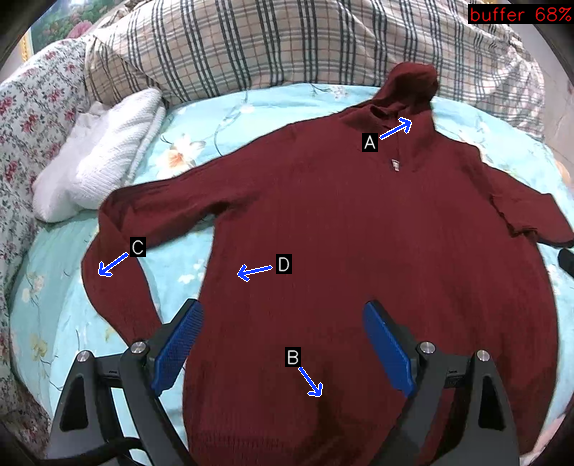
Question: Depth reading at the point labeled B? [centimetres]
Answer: 13.3

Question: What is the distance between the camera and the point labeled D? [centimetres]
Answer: 19.1

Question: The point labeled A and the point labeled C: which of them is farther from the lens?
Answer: point labeled A

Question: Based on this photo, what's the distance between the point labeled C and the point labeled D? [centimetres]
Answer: 18.3

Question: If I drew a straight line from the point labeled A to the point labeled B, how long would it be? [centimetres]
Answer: 41.6

